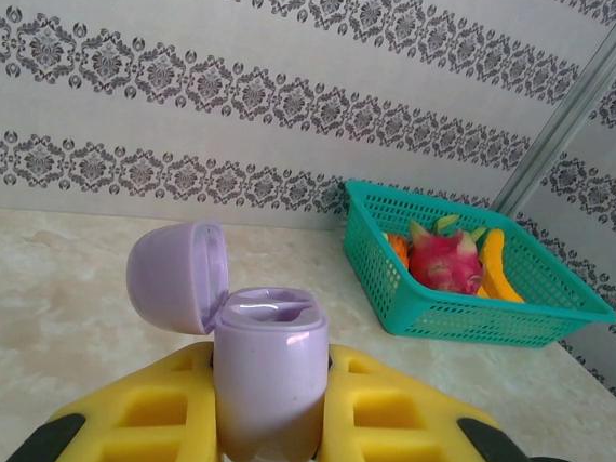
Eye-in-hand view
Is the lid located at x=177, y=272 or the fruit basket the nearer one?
The lid is in front.

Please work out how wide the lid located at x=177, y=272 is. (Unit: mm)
Roughly 22mm.

